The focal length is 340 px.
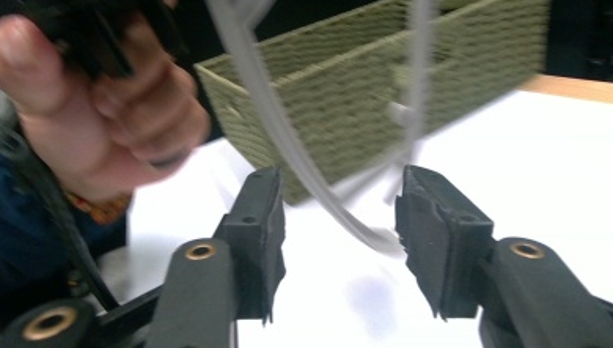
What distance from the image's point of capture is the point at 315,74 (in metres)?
0.310

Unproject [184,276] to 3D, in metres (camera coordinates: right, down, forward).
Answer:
(-0.022, 0.019, 0.063)

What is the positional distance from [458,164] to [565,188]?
0.088 m

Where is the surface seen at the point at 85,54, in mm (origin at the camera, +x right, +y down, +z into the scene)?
(-104, -57, 162)

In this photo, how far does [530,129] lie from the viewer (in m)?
0.345

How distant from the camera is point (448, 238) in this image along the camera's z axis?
0.072 metres

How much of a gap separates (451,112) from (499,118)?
5.1 cm

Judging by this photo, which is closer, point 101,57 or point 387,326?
point 101,57

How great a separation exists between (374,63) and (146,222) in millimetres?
293

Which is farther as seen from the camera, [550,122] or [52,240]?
[550,122]

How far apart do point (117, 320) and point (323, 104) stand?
27.9 centimetres

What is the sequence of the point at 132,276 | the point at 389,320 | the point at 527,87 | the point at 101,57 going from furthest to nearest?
the point at 527,87, the point at 132,276, the point at 389,320, the point at 101,57

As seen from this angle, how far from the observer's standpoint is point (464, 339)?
0.619 ft

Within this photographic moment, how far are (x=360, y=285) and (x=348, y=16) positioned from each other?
0.484 metres

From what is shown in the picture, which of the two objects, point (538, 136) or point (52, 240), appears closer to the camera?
point (52, 240)

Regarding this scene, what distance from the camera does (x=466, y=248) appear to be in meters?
0.071

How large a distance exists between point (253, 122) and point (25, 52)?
0.187 metres

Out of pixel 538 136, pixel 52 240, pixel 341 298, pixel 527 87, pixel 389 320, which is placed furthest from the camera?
pixel 527 87

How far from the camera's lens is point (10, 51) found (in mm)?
140

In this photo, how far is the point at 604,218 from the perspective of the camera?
232 mm

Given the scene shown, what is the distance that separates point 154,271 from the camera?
0.303 metres

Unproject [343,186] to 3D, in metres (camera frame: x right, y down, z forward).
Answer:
(0.038, 0.013, 0.350)

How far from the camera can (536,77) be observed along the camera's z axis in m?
0.457
